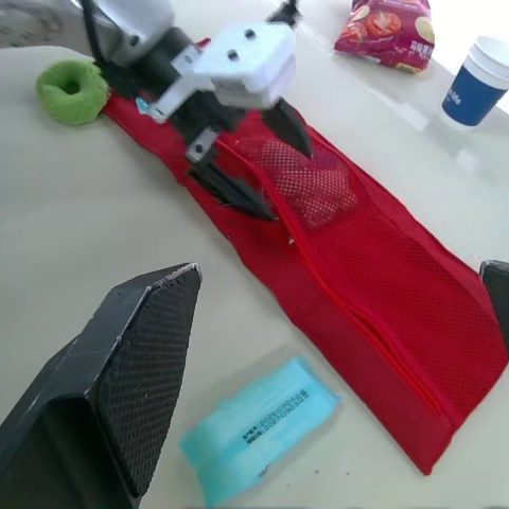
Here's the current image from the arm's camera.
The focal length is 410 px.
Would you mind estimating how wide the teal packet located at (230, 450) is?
Approx. 2 inches
